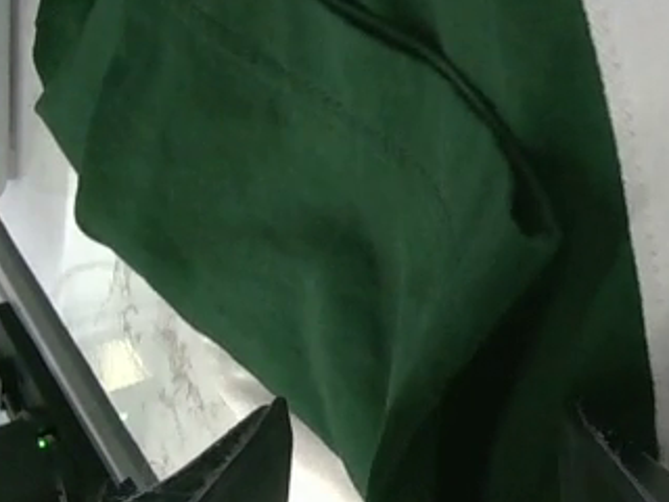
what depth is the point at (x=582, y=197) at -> 14.3 centimetres
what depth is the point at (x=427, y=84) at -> 15.7 centimetres
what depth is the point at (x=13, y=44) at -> 38.9 centimetres
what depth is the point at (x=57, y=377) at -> 44.9 centimetres
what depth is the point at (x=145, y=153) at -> 24.2 centimetres
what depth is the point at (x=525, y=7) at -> 14.0 centimetres
